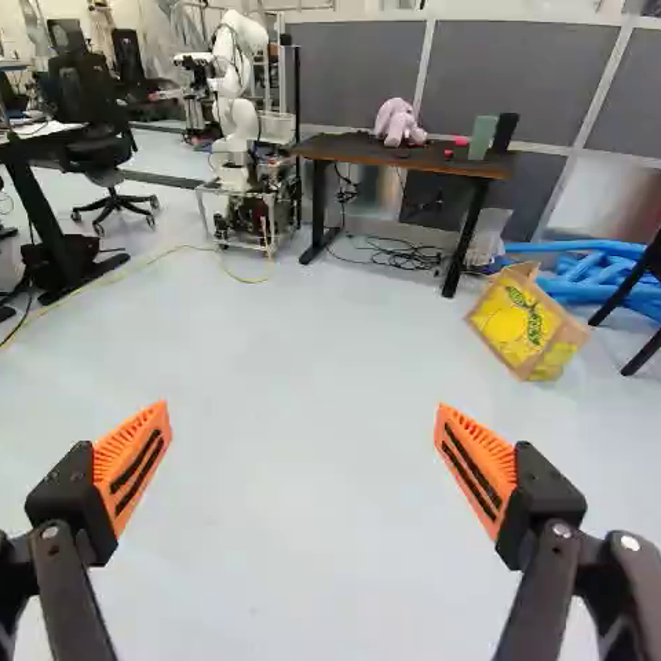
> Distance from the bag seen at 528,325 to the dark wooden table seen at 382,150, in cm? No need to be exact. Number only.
105
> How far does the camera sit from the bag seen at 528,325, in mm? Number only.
1314
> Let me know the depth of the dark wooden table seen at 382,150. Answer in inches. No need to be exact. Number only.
63
